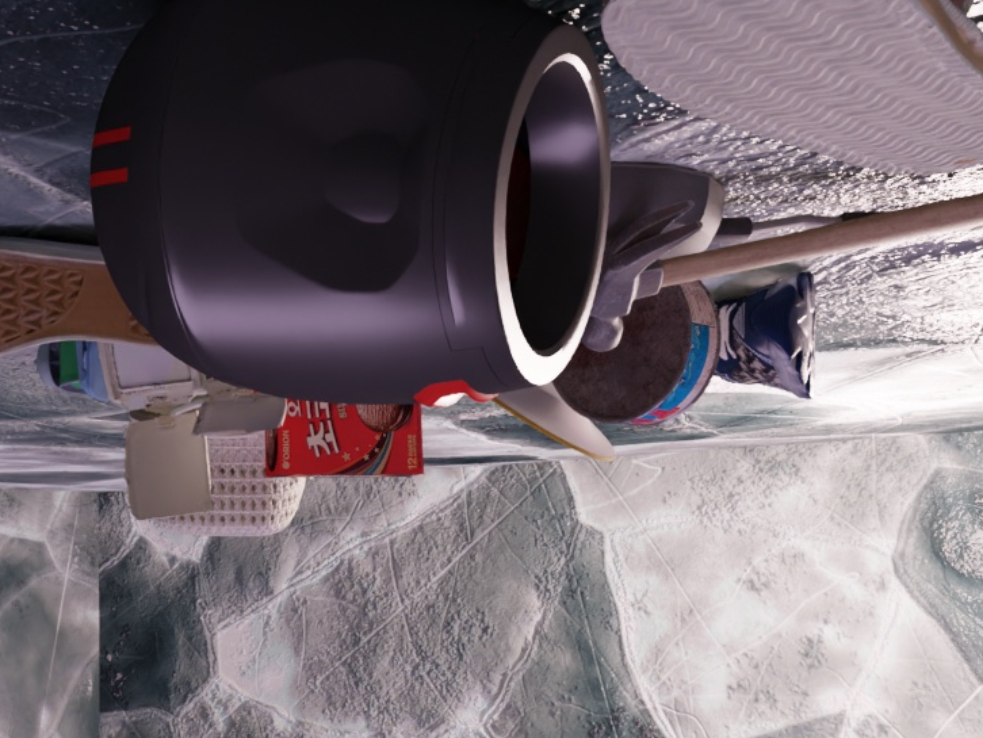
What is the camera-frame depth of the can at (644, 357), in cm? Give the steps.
Edges: (576, 411), (711, 296)
Physical size across the view: about 13.5 cm
Size in the image = sqrt((711 - 576)^2 + (411 - 296)^2) = 177 px
Focal length: about 1240 px
Distance from the camera = focal length * physical size / size in the image = 1240 * 13.5 / 177 = 94.6 cm
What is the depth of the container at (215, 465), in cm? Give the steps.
Edges: (126, 478), (305, 479)
Physical size across the view: about 18.2 cm
Size in the image = sqrt((305 - 126)^2 + (479 - 478)^2) = 179 px
Distance from the camera = focal length * physical size / size in the image = 1240 * 18.2 / 179 = 126.1 cm
